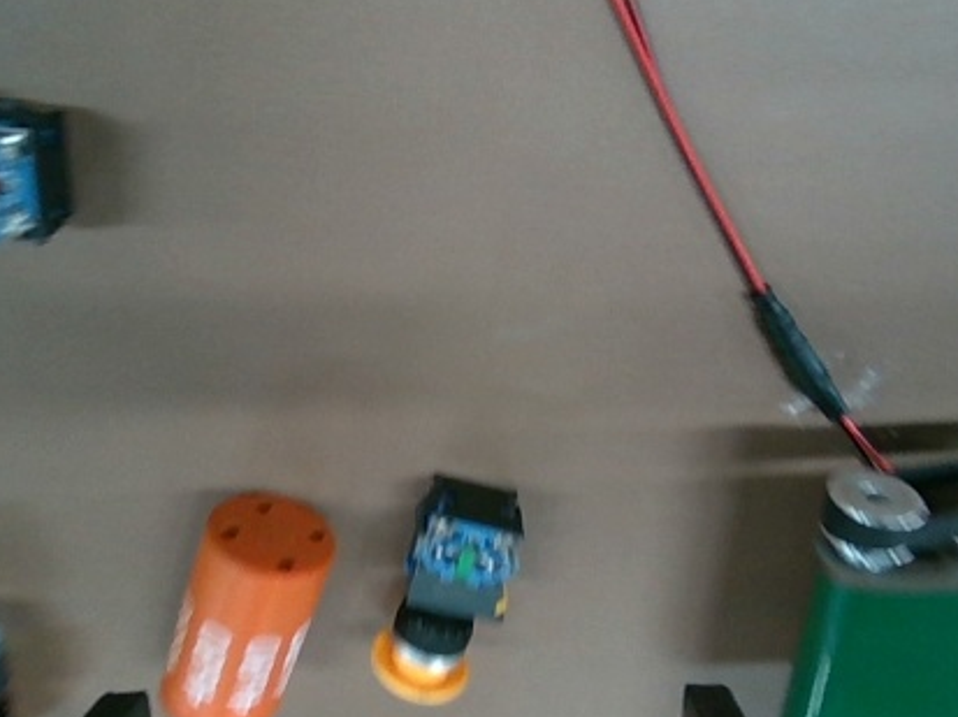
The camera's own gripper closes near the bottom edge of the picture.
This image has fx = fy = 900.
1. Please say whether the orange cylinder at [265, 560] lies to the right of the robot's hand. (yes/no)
no
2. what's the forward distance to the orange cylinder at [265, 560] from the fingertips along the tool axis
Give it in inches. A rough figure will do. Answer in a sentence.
The along-axis distance from the fingertips to the orange cylinder at [265, 560] works out to 5 in.
